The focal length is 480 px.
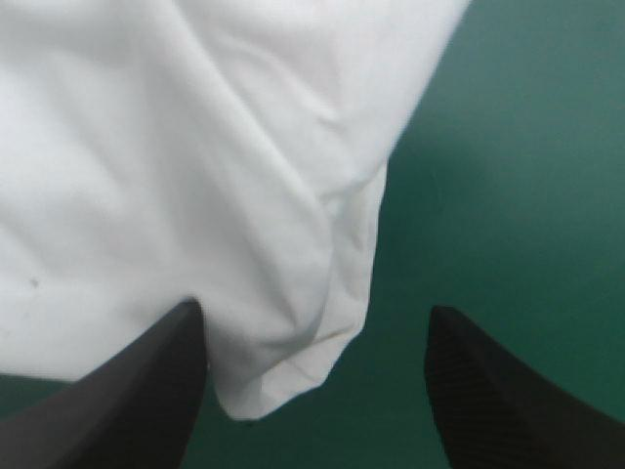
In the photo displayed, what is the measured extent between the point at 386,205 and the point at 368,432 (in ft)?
0.283

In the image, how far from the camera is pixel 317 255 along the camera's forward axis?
0.100m

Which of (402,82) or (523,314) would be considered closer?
(402,82)

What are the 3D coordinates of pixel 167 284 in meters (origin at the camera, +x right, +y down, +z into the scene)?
(-0.038, 0.019, 0.128)

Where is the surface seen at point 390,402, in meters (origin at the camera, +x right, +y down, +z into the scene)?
(0.027, 0.066, 0.169)

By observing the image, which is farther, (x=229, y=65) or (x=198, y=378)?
(x=198, y=378)

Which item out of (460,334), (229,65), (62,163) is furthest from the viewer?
(62,163)

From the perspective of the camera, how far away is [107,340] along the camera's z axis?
14.0 centimetres

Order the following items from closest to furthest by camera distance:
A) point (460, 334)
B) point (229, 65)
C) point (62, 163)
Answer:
point (229, 65) < point (460, 334) < point (62, 163)

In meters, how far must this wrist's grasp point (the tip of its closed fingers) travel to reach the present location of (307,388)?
0.036

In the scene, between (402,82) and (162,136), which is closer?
(402,82)

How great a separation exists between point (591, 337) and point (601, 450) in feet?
0.366

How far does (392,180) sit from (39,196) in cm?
9.8

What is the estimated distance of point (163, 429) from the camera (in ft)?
0.306

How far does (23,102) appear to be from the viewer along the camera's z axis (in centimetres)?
12.6

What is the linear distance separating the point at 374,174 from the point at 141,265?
7.3 centimetres

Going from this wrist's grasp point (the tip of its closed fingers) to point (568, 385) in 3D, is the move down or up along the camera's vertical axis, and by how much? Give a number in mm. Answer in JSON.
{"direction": "down", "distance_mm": 28}

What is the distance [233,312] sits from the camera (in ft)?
0.365

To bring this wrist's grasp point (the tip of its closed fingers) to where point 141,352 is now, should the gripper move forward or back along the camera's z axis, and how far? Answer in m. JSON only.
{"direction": "back", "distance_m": 0.030}

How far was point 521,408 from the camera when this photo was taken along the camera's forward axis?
7.6cm

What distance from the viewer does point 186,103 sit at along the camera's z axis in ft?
0.277

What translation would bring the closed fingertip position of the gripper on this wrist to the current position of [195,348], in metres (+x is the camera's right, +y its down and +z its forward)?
(-0.028, -0.001, -0.011)

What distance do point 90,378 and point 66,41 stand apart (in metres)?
0.078

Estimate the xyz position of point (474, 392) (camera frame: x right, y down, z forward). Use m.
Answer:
(0.031, 0.034, 0.092)

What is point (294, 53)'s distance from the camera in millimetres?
77

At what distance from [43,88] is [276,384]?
103mm

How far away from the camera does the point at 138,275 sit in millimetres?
134
